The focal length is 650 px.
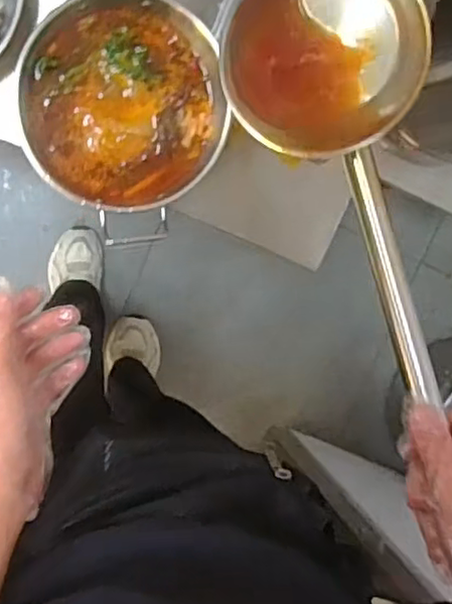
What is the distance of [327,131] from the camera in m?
0.532

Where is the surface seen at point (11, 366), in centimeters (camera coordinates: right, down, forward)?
(-14.9, 4.5, 43.8)

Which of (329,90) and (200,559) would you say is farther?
(329,90)

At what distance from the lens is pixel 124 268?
1377mm

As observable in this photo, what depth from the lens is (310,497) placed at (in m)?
0.560

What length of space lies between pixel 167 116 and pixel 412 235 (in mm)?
1066

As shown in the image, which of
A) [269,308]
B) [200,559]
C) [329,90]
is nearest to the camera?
[200,559]

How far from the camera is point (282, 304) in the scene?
1441 millimetres

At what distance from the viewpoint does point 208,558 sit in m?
0.460

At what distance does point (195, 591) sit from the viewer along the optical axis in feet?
1.383

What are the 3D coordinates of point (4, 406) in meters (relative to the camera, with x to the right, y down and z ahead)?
(-0.147, 0.070, 0.419)

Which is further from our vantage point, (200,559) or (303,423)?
(303,423)

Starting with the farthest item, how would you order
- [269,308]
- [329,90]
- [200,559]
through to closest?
[269,308] → [329,90] → [200,559]

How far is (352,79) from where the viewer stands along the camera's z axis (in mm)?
518

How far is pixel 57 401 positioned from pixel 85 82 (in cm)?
28.2

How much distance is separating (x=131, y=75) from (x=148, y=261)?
2.718 ft

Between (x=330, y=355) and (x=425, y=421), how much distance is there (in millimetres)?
975

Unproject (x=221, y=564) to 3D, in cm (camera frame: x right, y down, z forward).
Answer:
(-0.5, 17.7, 45.5)

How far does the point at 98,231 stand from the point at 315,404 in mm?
601

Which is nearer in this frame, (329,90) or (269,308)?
(329,90)

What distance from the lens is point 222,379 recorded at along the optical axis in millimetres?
1473

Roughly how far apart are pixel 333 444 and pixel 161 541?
103.8 centimetres

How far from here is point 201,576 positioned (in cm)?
43.9
